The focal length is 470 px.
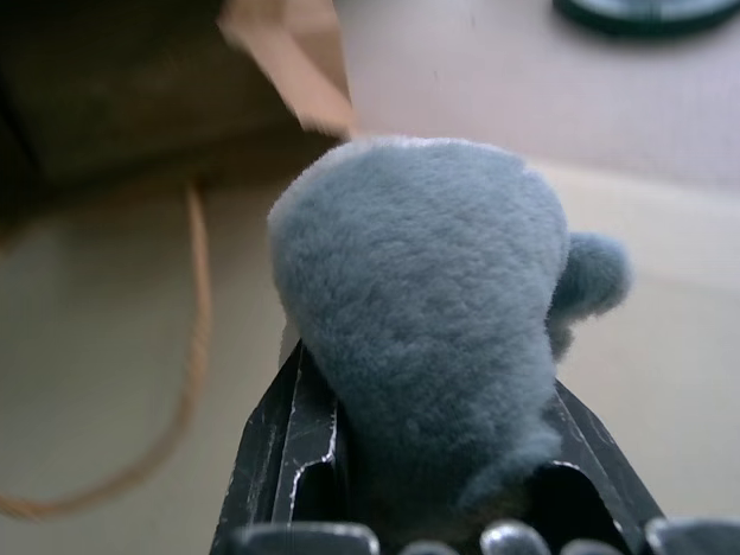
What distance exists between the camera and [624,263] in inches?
3.46

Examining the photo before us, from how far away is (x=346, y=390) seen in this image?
6.2cm

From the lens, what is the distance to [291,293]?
7.0 centimetres

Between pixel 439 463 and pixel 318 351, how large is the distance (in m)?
0.022

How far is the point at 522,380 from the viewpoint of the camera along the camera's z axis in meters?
0.060

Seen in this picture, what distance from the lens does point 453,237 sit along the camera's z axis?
2.51 inches

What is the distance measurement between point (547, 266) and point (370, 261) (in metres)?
0.026

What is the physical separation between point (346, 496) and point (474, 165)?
0.051 meters

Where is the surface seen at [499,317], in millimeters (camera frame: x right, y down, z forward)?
(17, 5, 61)

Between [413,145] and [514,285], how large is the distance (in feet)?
0.090

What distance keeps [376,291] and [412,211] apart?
13 millimetres

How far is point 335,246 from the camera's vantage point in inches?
2.64

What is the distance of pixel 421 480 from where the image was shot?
0.194 feet

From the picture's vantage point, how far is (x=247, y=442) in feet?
0.199

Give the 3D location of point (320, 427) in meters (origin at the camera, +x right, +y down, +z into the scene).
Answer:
(-0.006, 0.019, 0.060)

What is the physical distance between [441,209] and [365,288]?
16mm

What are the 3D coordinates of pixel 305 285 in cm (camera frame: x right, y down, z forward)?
(-0.9, 0.1, 6.8)

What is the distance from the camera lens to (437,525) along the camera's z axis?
6.1cm
